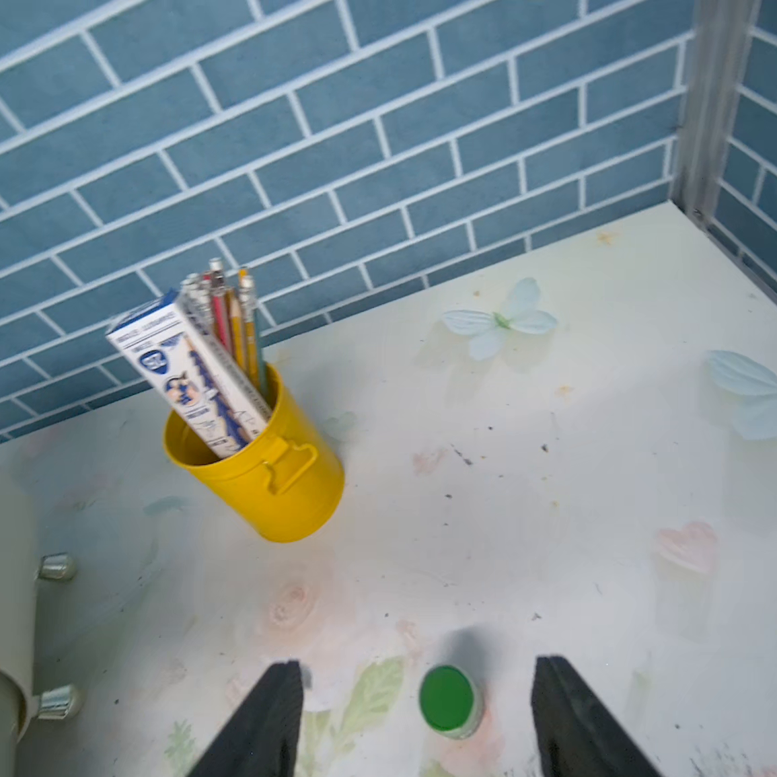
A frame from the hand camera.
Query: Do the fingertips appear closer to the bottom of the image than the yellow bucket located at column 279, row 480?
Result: Yes.
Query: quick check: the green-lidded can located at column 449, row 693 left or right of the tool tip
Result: Right.
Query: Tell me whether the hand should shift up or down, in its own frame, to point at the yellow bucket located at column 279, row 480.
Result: Down.
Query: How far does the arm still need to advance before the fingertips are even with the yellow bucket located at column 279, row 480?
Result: About 21.8 centimetres.
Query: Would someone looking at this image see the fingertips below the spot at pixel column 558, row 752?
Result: No.
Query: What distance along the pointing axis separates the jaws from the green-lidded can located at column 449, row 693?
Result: About 10.4 centimetres.
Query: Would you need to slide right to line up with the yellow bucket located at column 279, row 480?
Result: No.
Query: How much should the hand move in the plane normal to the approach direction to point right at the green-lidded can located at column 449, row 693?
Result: Right 2.4 centimetres, then down 15.9 centimetres.
